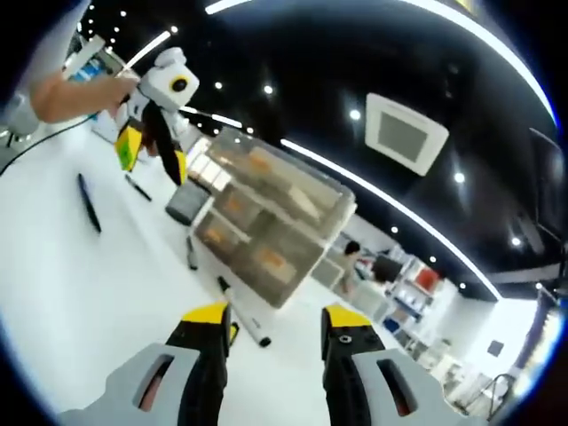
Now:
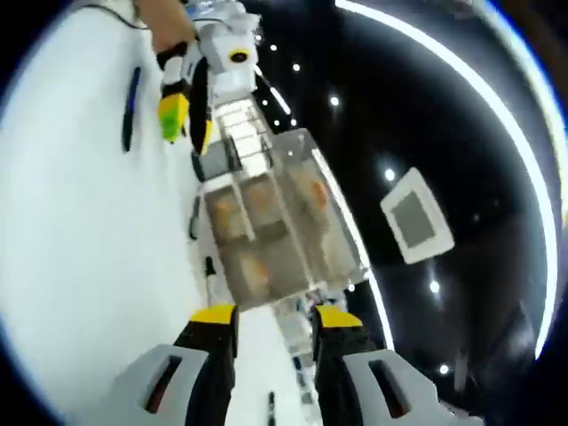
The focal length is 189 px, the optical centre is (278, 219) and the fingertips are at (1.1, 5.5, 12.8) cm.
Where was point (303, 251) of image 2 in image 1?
[293, 220]
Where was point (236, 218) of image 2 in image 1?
[228, 233]
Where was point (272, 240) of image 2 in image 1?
[267, 228]
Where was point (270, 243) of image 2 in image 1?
[267, 232]
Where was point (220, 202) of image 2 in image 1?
[210, 230]
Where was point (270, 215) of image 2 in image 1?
[252, 212]
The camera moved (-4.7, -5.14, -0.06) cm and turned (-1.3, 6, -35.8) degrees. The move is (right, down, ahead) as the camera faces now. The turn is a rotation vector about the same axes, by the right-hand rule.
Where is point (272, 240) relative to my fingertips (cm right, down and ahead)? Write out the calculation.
Match in image 1: (267, 228)
Lens distortion: small
Corrected for the turn = (267, 228) rotated by (1.3, -6, 35.8) degrees = (246, 210)
Disparity in y = 210 - 240 = -30 px
Pixels from centre = 210 - 219 = -9 px
Depth = (focal length * move down - pixels from centre * move ahead) / disparity = (189 * (-5.14) - (-9) * (-0.06)) / (-30) = (-971.46 - 0.54) / (-30) = -972 / (-30) = 32.4 cm
Right of the camera: about -0.9 cm
Down from the camera: about 3.7 cm
Offset = (right, down, depth) - fingertips = (-0.9, 3.7, 32.4) - (1.1, 5.5, 12.8) = (-2.0, -1.8, 19.6) cm
Between the fingers? no
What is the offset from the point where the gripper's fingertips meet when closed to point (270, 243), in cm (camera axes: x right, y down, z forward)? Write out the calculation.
Match in image 1: (267, 232)
Lens distortion: small
Corrected for the turn = (267, 232) rotated by (1.3, -6, 35.8) degrees = (244, 213)
Disparity in y = 213 - 243 = -30 px
Pixels from centre = 213 - 219 = -6 px
Depth = (focal length * move down - pixels from centre * move ahead) / disparity = (189 * (-5.14) - (-6) * (-0.06)) / (-30) = (-971.46 - 0.36) / (-30) = -971.82 / (-30) = 32.4 cm
Right of the camera = (x - centre x) * depth / focal length = (270 - 278) * 32.4 / 189 = -1.4 cm
Down from the camera = (y - centre y) * depth / focal length = (243 - 219) * 32.4 / 189 = 4.1 cm
Offset = (right, down, depth) - fingertips = (-1.4, 4.1, 32.4) - (1.1, 5.5, 12.8) = (-2.5, -1.4, 19.6) cm
Between the fingers? no
